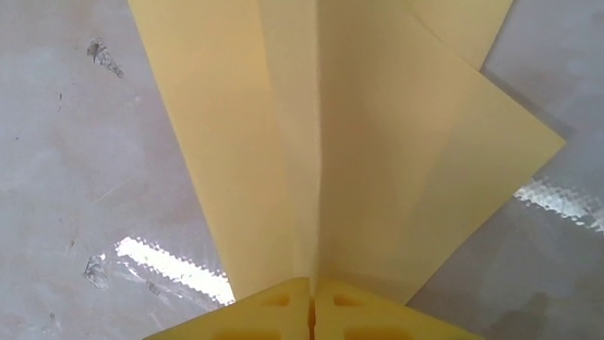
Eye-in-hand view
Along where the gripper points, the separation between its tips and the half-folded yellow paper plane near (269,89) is 3 cm.
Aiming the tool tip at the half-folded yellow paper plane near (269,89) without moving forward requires 1 cm left and 4 cm up.
